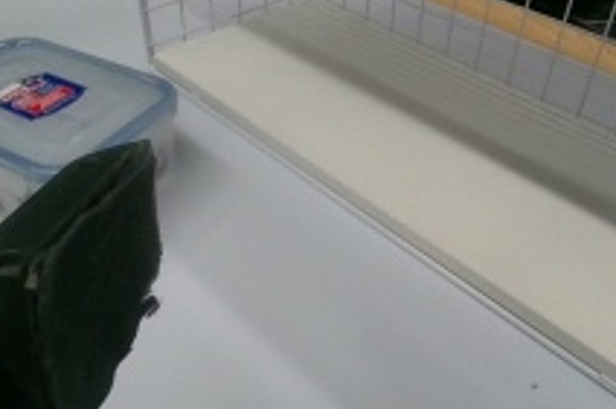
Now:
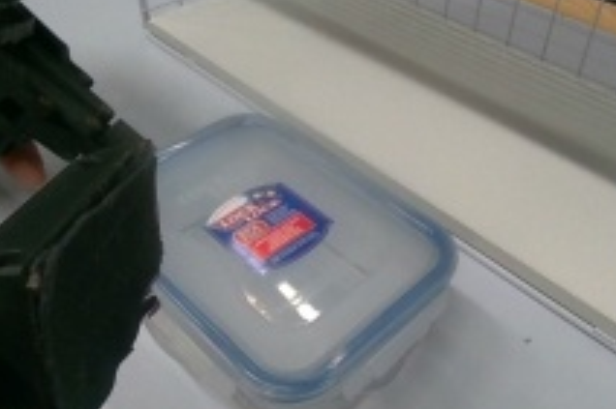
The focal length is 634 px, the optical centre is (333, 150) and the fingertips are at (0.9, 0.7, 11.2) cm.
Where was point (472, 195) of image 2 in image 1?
[477, 238]
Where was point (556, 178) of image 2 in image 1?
[559, 221]
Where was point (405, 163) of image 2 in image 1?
[409, 204]
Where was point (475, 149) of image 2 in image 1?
[478, 190]
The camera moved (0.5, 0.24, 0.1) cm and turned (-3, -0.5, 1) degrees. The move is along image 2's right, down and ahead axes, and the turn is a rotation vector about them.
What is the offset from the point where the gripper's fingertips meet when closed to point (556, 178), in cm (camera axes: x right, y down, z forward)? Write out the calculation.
Same point in image 1: (559, 221)
Lens distortion: small
Without the rotation = (559, 221) rotated by (3, 0.5, -1) degrees = (565, 184)
Disparity in x = 565 - 556 = 9 px, too small to triangulate
Estimated depth ≈ 31.0 cm
Right of the camera = (x - centre x) × depth / focal length = (556 - 333) × 31.0 / 634 = 10.9 cm
Down from the camera = (y - centre y) × depth / focal length = (178 - 150) × 31.0 / 634 = 1.4 cm
From the fingertips = (right, down, depth) - fingertips = (10.9, 1.4, 31.0) - (0.9, 0.7, 11.2) = (10.0, 0.7, 19.8) cm
Between the fingers? no
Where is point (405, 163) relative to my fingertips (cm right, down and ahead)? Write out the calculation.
Same point in image 1: (409, 204)
Lens distortion: small
Without the rotation = (409, 204) rotated by (3, 0.5, -1) degrees = (415, 169)
Disparity in x = 415 - 405 = 10 px
Pixels from centre = 415 - 333 = 82 px
Depth = (focal length × move right - pixels from centre × move ahead) / disparity = (634 × 0.5 - 82 × 0.1) / 10 = (317 - 8.2) / 10 = 308.8 / 10 = 30.9 cm
Right of the camera = (x - centre x) × depth / focal length = (405 - 333) × 30.9 / 634 = 3.5 cm
Down from the camera = (y - centre y) × depth / focal length = (163 - 150) × 30.9 / 634 = 0.6 cm
From the fingertips = (right, down, depth) - fingertips = (3.5, 0.6, 30.9) - (0.9, 0.7, 11.2) = (2.6, -0.1, 19.7) cm
Between the fingers? no
